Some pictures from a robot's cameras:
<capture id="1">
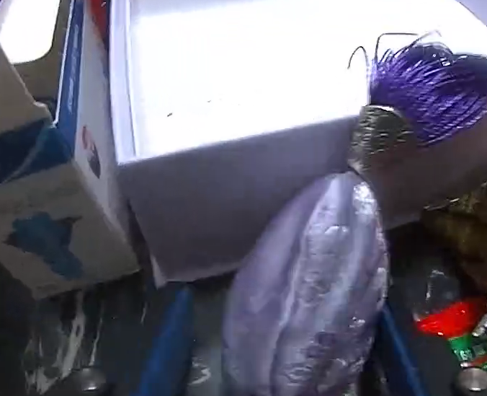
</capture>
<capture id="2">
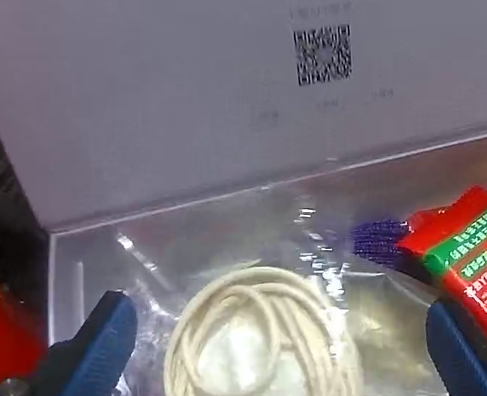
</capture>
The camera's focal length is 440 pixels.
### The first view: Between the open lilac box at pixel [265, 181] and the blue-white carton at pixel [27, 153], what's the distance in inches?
2.4

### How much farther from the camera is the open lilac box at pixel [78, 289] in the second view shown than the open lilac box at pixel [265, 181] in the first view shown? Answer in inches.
1.7

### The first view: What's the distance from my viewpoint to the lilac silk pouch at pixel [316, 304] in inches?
3.6

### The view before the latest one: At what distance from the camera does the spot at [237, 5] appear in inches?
10.0

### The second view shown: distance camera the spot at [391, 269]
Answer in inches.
5.6

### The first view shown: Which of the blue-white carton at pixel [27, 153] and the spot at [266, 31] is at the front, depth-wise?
blue-white carton at pixel [27, 153]

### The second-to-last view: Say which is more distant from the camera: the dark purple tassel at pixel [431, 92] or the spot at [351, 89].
spot at [351, 89]

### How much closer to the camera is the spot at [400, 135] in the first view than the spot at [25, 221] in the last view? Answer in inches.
2.9

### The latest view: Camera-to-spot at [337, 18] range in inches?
5.0

